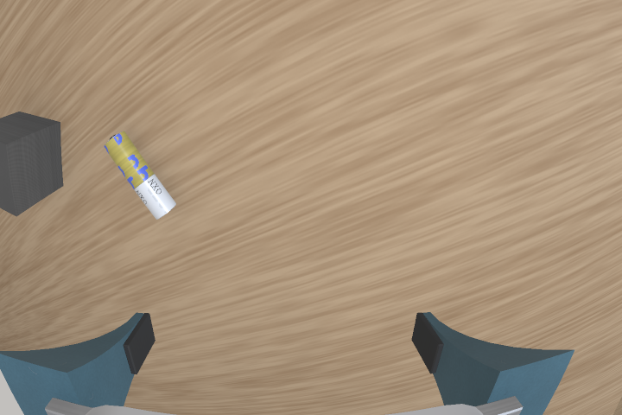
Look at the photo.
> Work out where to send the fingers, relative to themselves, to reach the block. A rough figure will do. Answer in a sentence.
You'd move 148 mm left, 69 mm up and 36 mm forward.
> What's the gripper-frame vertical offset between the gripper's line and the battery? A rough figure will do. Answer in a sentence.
The battery is 55 mm up.
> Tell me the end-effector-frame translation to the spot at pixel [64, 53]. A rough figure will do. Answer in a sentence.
It needs 127 mm left, 129 mm up and 59 mm forward.
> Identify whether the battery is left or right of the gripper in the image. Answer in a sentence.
Pretty sure it's left.
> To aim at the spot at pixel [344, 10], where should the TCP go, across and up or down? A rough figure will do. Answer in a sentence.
I'd say 26 mm right and 129 mm up.
